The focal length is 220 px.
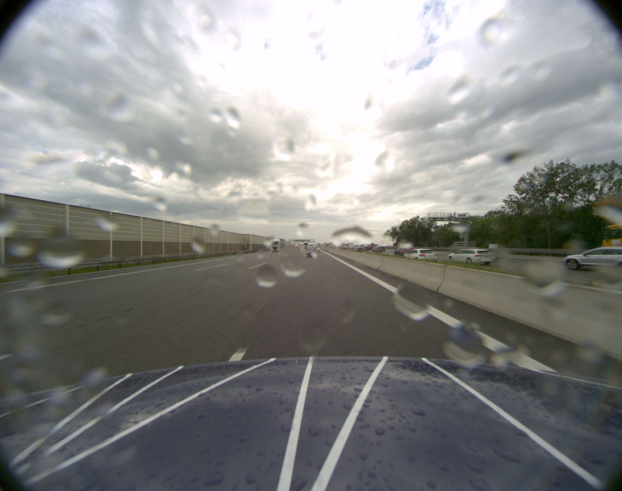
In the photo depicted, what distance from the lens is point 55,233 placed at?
59.9 ft

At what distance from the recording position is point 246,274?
13202 millimetres

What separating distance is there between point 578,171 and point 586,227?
13363 millimetres

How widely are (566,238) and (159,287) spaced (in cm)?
7774

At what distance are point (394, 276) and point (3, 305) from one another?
14.0 meters

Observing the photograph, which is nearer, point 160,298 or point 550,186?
point 160,298

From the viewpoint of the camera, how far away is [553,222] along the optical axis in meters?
48.1

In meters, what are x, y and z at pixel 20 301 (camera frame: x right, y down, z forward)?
(-10.14, 1.86, 7.58)

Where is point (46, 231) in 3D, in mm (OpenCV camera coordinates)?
(-21427, -1341, 17591)

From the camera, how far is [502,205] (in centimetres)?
5935

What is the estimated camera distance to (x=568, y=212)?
1794 inches

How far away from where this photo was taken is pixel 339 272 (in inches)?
493

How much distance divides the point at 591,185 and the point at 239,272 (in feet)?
219

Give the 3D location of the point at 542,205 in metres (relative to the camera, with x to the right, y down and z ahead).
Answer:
(51.86, -9.56, 49.24)

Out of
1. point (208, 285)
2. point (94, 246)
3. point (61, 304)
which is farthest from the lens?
point (94, 246)

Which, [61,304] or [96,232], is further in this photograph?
[96,232]

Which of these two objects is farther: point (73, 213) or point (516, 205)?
point (516, 205)

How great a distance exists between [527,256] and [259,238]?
6737cm

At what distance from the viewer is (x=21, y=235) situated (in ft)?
52.8

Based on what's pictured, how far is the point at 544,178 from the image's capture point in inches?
1865

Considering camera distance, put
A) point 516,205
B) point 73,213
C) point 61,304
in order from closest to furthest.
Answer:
point 61,304, point 73,213, point 516,205

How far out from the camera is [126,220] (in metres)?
25.0

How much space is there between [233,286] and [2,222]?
1913cm
